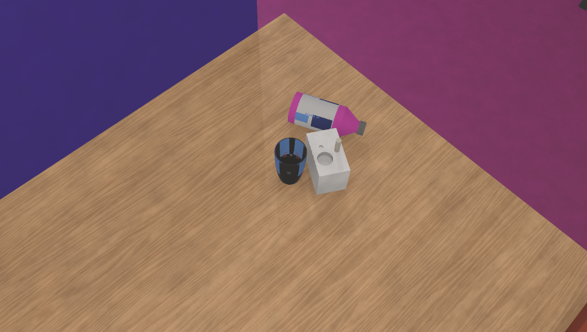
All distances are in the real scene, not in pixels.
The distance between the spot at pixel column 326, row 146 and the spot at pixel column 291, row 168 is 86 mm.
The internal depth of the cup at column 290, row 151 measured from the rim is 90 mm.
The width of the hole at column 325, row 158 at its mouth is 31 mm.
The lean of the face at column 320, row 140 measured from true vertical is 90 degrees.
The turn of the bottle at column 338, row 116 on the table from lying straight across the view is 20 degrees.
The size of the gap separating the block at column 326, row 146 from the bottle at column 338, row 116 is 14 mm.
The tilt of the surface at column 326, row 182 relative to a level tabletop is 90 degrees.
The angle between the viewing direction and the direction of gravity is 30 degrees.
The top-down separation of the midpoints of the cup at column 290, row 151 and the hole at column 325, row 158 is 67 mm.
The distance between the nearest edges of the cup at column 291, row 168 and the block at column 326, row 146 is 12 mm.
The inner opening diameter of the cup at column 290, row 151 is 59 mm.
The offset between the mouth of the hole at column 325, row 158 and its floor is 13 mm.
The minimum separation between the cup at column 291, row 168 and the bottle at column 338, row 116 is 81 mm.
